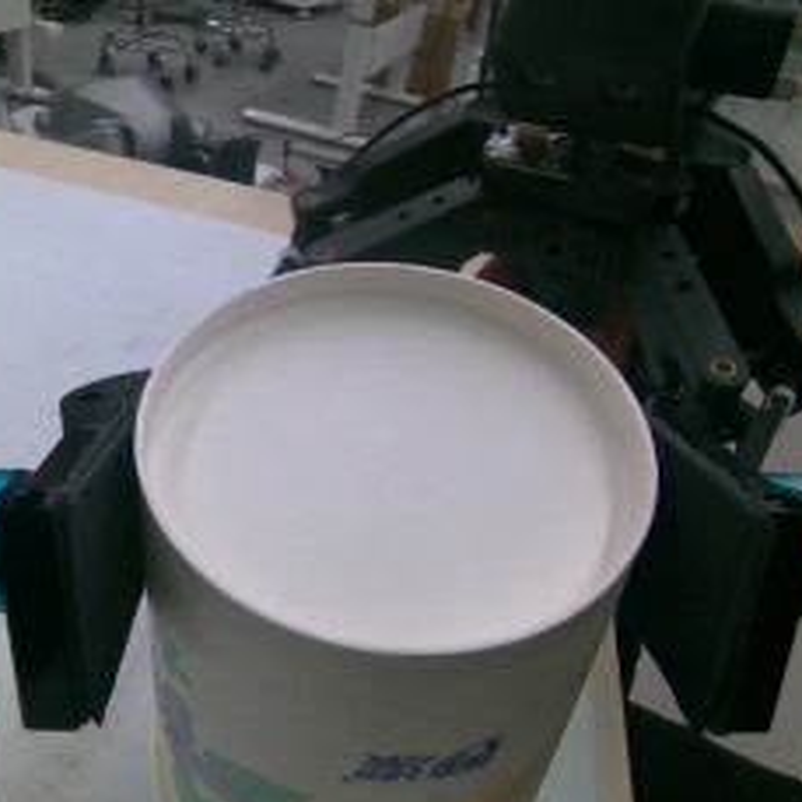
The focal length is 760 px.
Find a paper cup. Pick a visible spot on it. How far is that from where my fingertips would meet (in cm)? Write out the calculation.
Where the fingertips would meet: at (366, 469), depth ≈ 11.4 cm
Paper cup: at (397, 464), depth ≈ 8.4 cm
Forward = object depth - fingertip depth = 8.4 - 11.4 = -3.0 cm
Right of the fingertips ≈ 0.1 cm
Down from the fingertips ≈ -0.2 cm
Straight-line distance = sqrt(forward^2 + right^2 + down^2) = sqrt((-3.0)^2 + 0.1^2 + (-0.2)^2) = 3.0 cm
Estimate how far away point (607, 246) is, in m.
0.182
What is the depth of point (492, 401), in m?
0.089
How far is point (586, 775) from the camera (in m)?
0.225
